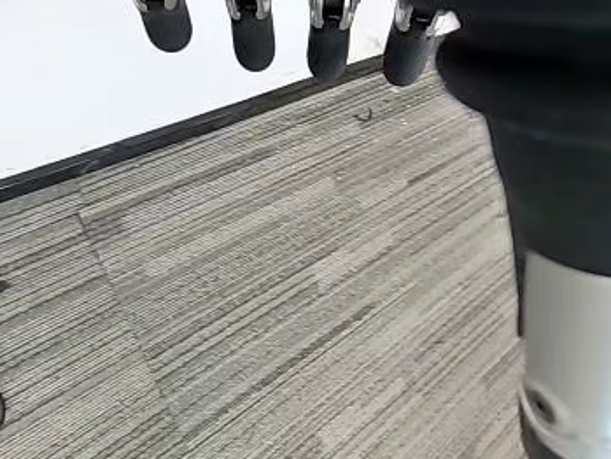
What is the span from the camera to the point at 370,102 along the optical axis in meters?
0.874

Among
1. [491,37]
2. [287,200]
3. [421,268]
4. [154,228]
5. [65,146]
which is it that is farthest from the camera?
[421,268]

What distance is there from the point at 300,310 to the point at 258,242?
0.357ft

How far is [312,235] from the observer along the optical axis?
30.48 inches

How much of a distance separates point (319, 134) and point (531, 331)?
74.2 centimetres

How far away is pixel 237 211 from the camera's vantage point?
714 mm

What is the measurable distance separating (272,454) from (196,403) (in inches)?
4.71

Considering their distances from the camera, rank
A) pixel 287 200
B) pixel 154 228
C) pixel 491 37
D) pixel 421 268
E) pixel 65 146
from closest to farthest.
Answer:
pixel 491 37
pixel 65 146
pixel 154 228
pixel 287 200
pixel 421 268

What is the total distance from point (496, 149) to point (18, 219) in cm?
60.1

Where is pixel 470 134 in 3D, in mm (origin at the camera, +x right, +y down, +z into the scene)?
(300, -176, 1007)

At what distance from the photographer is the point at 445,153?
961mm

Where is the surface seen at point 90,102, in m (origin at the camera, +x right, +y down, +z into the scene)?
(-0.207, -0.124, 0.525)

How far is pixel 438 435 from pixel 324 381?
0.224 meters

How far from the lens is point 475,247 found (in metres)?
0.966

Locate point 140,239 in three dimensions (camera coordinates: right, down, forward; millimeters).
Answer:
(-191, 10, 642)

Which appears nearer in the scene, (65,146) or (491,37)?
(491,37)

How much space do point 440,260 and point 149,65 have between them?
0.569 metres

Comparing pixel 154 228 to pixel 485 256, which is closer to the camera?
pixel 154 228

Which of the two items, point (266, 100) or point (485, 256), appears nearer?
point (266, 100)

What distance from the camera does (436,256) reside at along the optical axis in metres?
0.906

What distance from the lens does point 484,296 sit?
0.958 meters

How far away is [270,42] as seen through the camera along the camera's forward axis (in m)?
0.190

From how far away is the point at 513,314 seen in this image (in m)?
0.997
